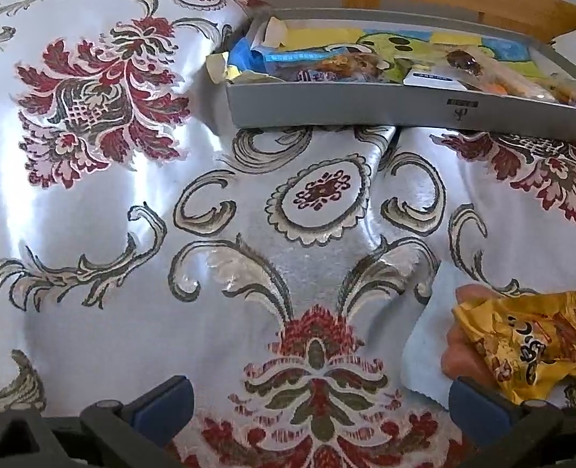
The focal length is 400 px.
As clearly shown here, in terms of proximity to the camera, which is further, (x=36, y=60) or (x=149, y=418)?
(x=36, y=60)

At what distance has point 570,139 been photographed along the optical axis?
26.6 cm

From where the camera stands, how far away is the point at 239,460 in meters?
0.14

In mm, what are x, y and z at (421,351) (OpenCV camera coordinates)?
(65, 57, 181)

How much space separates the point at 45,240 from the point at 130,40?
200 millimetres

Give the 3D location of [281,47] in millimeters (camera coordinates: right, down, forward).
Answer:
(-11, -213, 420)

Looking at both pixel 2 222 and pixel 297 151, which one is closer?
pixel 2 222

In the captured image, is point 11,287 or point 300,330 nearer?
point 11,287

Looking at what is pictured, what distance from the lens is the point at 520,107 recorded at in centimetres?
25.5

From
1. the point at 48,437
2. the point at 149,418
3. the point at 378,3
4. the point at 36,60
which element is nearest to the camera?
the point at 48,437

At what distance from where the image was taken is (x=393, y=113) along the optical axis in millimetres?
274

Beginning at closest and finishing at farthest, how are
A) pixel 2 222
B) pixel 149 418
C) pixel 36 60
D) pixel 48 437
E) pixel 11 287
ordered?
1. pixel 48 437
2. pixel 149 418
3. pixel 11 287
4. pixel 2 222
5. pixel 36 60

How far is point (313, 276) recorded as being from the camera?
205mm

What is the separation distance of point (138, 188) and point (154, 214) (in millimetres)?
23

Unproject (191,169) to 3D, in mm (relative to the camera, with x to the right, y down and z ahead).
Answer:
(-69, -46, 277)

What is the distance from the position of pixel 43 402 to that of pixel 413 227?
20.8 centimetres

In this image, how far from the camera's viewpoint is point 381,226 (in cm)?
22.2

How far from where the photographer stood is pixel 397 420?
0.16m

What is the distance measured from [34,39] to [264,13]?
268 millimetres

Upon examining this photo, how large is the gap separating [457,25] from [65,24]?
17.71 inches

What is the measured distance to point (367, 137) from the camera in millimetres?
274

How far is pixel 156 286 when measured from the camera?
0.20 m

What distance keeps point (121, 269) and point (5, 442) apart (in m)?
0.15
